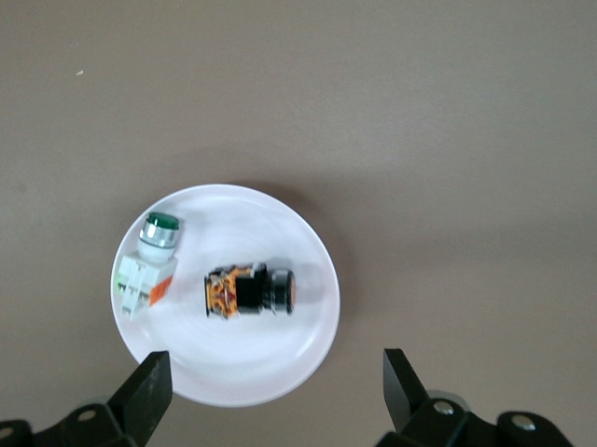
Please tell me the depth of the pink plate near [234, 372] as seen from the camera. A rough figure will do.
0.31 meters
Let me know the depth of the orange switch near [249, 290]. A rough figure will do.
0.27 meters
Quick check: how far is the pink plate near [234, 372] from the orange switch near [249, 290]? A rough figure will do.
0.09 meters
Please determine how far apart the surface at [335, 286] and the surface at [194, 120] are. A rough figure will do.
0.17 meters
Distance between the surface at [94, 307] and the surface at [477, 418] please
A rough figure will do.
0.31 meters
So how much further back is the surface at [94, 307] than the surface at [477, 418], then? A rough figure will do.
0.21 meters
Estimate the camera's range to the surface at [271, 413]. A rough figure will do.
0.32 meters
